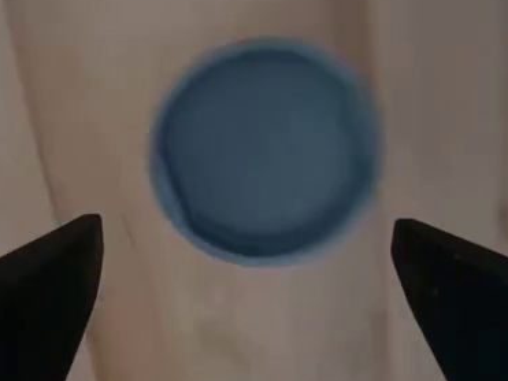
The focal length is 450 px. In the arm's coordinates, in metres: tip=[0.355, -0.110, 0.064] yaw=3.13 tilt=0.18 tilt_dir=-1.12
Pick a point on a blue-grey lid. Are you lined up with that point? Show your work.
Blue-grey lid: pixel (266, 150)
Spot straight below the gripper: (258, 177)
Error right in the picture ≈ 0.003 m
Error up in the picture ≈ 0.011 m
Picture right, in the arm's axes = (cos(yaw), sin(yaw)) = (cos(3.13), sin(3.13)) = (-1.000, 0.012)
Picture up, in the arm's axes = (-sin(yaw), cos(yaw)) = (-0.012, -1.000)
Move = error right × picture right + error up × picture up = 0.003 × (-1.000, 0.012) + 0.011 × (-0.012, -1.000) = (-0.003, -0.011) m
Target = tip + move = (0.355, -0.110) + (-0.003, -0.011) = (0.352, -0.121) m
Distance to move = √((-0.003)² + (-0.011)²) = 0.011 m
Lined up (within 0.02 m)? 0.011 < 0.02, so yes
